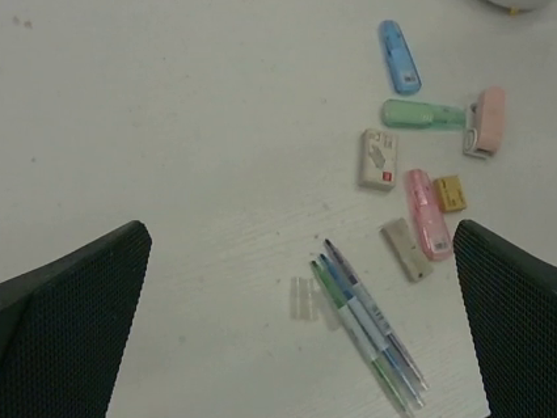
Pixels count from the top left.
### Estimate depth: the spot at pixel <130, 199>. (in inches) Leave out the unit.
17.0

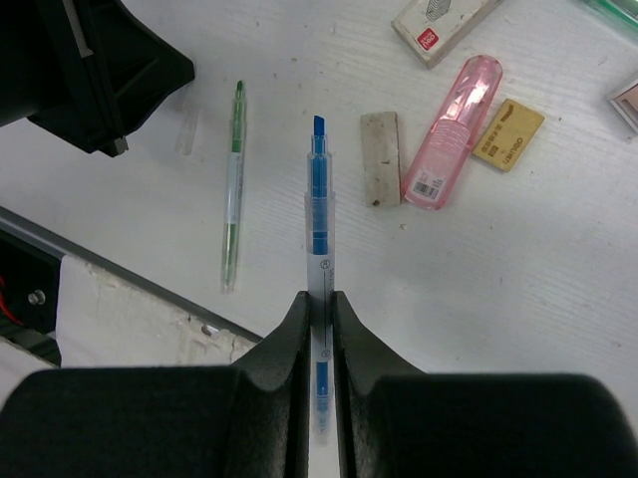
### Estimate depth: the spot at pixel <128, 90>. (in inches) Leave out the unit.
8.2

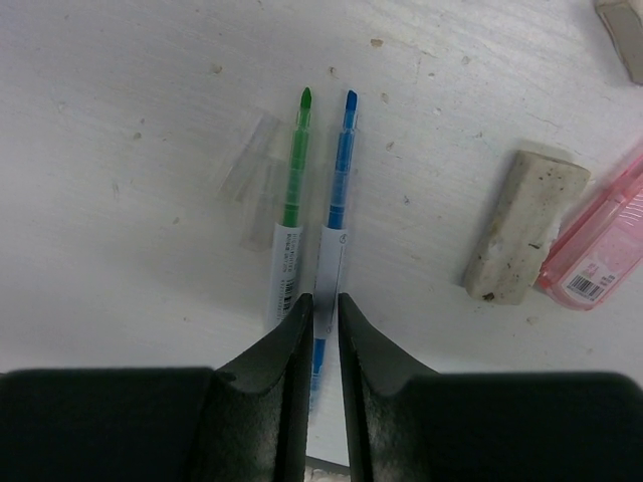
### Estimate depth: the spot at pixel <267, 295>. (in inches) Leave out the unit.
6.2

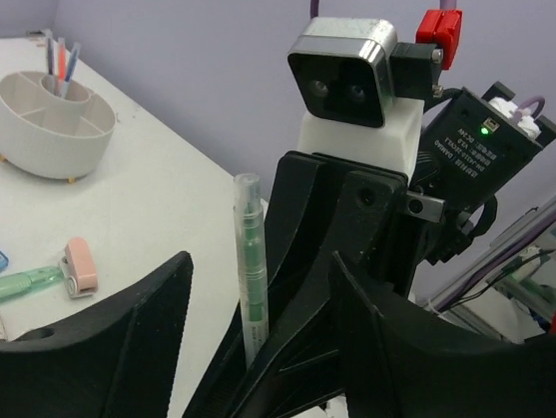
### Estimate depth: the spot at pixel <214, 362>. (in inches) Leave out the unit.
5.8

